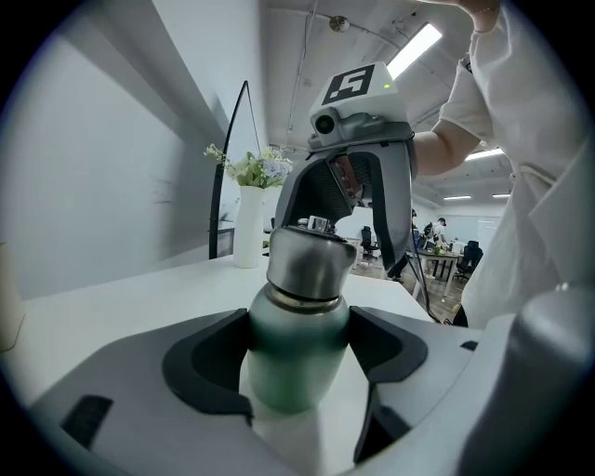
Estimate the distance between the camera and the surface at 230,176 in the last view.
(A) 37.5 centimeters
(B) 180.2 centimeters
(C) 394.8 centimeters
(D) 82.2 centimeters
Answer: A
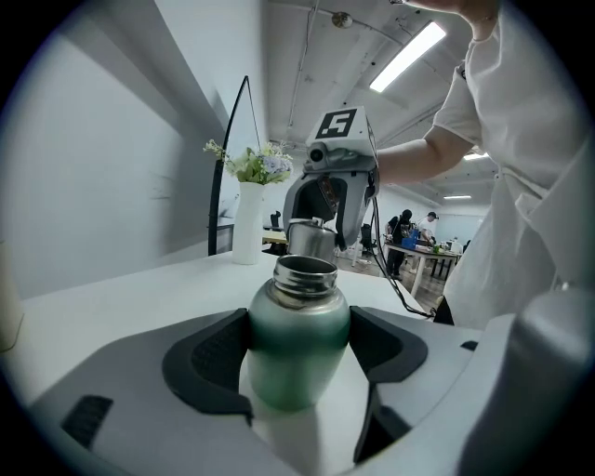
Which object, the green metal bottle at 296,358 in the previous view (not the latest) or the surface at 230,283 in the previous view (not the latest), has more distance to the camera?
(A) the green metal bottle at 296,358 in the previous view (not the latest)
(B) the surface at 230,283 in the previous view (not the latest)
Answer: B
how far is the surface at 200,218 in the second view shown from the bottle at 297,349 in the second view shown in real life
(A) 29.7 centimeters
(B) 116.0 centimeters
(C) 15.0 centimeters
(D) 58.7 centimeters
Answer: B
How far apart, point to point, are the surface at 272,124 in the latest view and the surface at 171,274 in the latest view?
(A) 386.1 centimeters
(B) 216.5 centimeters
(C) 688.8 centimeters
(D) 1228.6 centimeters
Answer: A
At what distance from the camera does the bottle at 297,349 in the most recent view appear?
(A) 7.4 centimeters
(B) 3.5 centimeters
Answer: A
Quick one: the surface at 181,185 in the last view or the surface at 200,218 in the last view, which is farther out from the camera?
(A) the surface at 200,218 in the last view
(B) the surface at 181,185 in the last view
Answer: A
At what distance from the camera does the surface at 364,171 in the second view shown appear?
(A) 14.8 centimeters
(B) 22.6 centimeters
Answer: A
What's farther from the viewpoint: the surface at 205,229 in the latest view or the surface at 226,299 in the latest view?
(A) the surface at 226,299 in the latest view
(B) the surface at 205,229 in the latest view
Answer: B
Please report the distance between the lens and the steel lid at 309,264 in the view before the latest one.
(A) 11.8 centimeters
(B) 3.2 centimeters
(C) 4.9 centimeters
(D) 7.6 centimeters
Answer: D
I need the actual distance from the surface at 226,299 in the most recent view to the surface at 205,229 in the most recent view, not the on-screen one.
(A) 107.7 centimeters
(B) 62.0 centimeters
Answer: A
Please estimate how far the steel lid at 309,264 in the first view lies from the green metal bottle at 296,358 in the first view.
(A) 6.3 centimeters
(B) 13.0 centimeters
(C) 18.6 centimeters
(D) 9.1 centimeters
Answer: A
